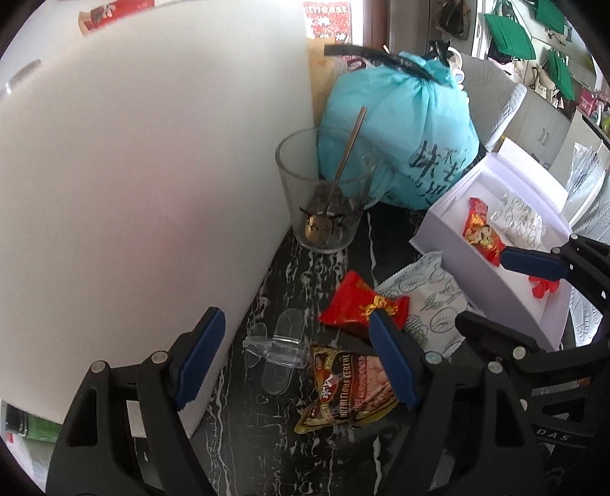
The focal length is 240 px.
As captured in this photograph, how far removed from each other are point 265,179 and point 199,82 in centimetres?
10.8

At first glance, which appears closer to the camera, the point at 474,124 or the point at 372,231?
the point at 372,231

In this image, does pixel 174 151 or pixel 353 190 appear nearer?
pixel 174 151

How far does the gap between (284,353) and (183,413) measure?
0.106m

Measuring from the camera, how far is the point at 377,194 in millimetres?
256

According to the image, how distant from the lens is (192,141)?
0.110m

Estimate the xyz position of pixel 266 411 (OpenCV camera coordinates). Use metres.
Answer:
(-0.028, 0.148, 0.169)

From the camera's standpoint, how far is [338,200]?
17.8cm

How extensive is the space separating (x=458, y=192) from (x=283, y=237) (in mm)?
234

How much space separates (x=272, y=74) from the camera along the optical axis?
14.7 cm

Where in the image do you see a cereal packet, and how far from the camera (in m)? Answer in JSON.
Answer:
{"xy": [343, 389], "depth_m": 0.143}

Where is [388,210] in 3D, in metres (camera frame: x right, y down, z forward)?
(0.118, -0.045, 0.287)

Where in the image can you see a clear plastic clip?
(278, 349)

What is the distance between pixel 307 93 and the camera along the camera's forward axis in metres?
0.207

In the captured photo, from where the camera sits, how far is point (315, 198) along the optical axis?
17.9 cm

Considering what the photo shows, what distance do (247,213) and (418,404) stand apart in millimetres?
171

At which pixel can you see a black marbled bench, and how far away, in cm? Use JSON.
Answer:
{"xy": [236, 439], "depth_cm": 15.2}

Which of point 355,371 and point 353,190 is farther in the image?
point 353,190

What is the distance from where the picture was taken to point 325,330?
210 mm

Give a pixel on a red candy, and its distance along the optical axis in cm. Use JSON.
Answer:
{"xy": [358, 305], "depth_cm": 19.2}

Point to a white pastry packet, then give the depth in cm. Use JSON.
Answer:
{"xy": [431, 305], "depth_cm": 17.4}

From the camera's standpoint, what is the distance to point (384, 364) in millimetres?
88
